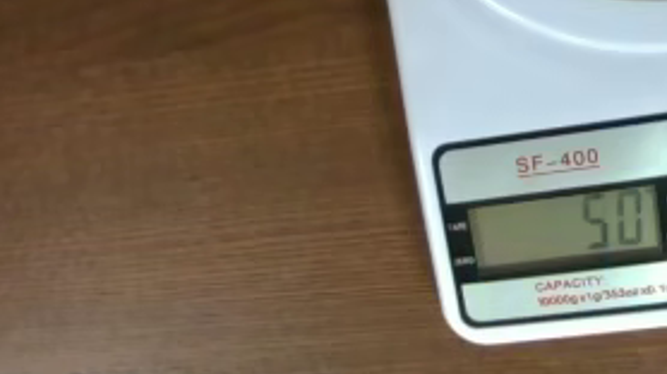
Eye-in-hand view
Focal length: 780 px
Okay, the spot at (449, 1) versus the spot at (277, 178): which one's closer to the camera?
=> The spot at (449, 1).
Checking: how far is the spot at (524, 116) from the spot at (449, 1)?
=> 3.6 centimetres.
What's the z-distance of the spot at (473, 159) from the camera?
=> 21.3 centimetres.
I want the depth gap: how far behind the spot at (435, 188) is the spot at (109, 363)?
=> 6.8 centimetres.
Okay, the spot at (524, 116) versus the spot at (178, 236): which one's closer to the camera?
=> The spot at (524, 116).
